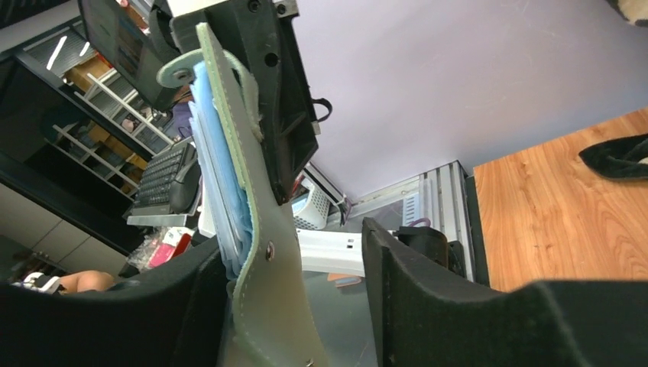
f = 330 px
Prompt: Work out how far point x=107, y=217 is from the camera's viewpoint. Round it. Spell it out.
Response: one hundred fifty-two inches

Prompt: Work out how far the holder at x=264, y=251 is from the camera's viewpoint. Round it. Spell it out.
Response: four inches

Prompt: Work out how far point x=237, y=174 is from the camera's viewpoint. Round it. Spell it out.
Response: four inches

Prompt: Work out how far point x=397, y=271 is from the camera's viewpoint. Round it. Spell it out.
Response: three inches

